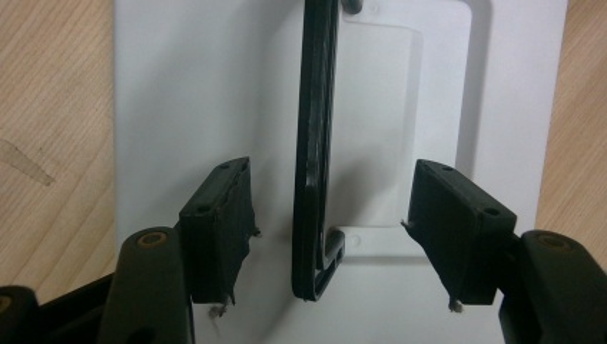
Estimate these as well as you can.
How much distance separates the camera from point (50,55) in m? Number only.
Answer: 0.135
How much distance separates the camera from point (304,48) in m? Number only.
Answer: 0.080
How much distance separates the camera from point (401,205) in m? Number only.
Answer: 0.137
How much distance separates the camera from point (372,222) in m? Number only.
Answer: 0.136
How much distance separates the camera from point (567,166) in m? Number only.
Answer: 0.162
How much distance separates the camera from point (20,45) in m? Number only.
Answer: 0.133
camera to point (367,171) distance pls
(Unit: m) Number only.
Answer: 0.134
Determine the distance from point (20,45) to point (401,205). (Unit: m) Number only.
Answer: 0.179
